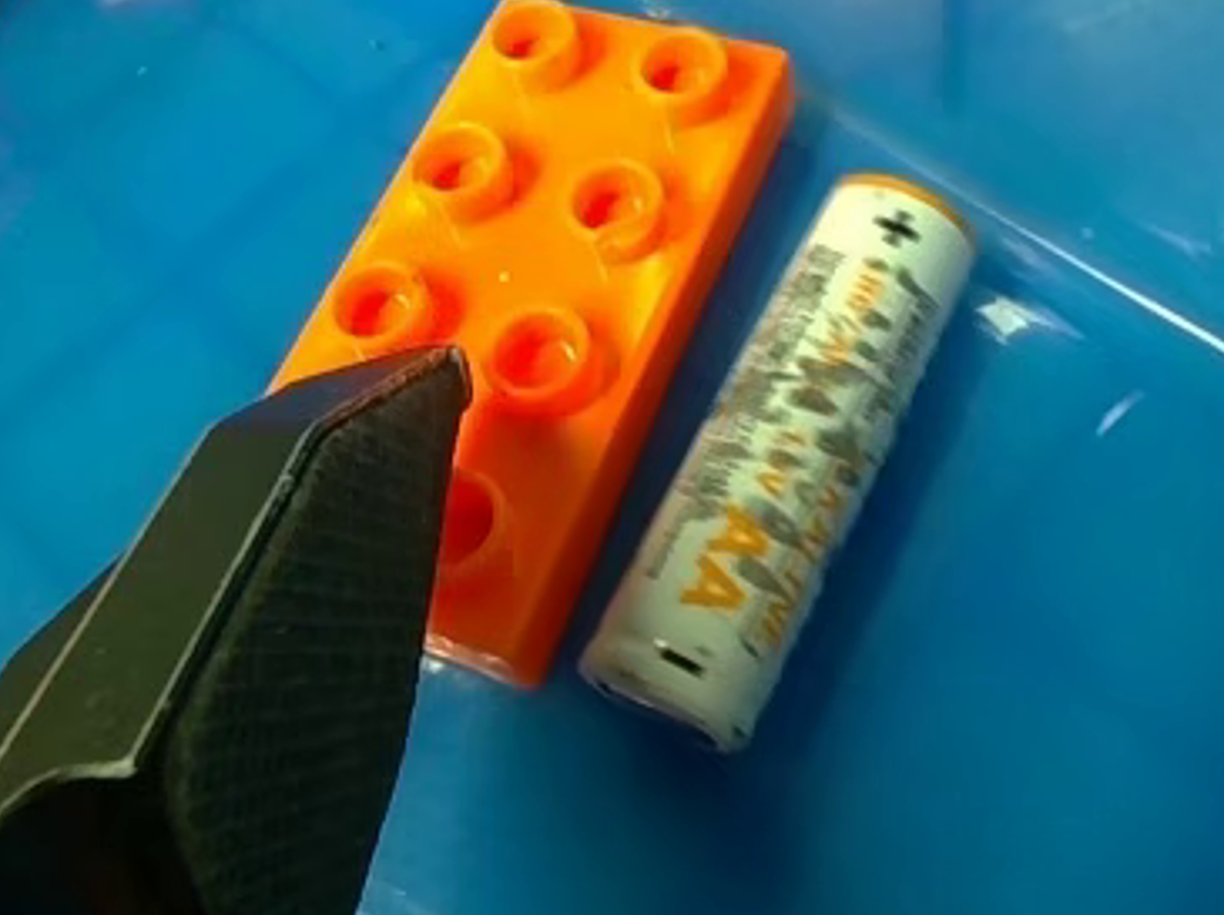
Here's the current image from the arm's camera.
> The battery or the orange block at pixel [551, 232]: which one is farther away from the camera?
The orange block
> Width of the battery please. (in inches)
Around 0.5 in
